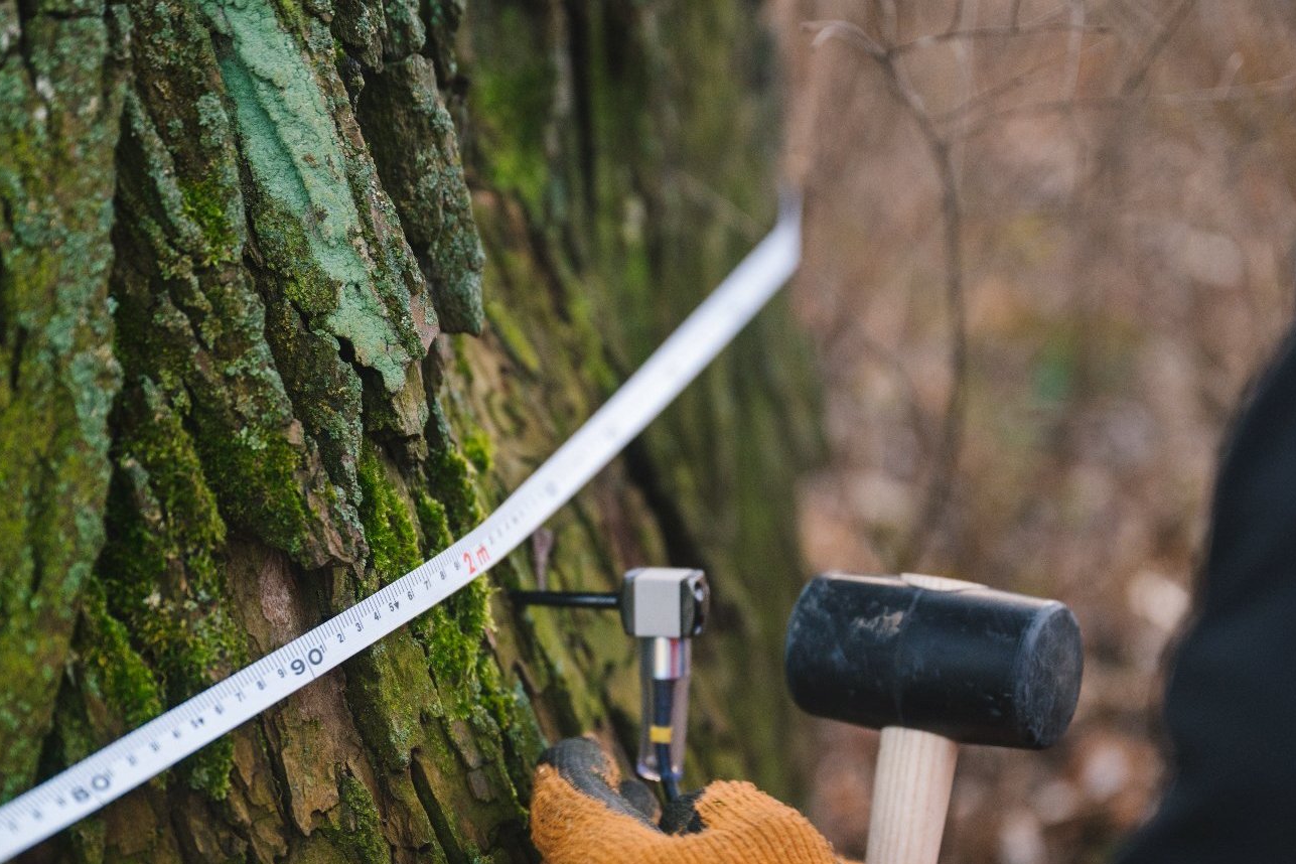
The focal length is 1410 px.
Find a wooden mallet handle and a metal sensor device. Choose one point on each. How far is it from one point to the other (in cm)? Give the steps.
Wooden mallet handle: at (908, 814), depth ≈ 53.7 cm
Metal sensor device: at (662, 654), depth ≈ 57.6 cm
Gap across the image ≈ 10.7 cm
Depth gap = 57.6 − 53.7 = 3.9 cm
Distance = √(gap across the image² + depth gap²) = √(10.7² + 3.9²) = 11.4 cm
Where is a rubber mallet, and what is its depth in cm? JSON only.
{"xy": [928, 694], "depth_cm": 52.1}
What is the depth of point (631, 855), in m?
0.476
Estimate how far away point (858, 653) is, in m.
0.532
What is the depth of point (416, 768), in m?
0.525
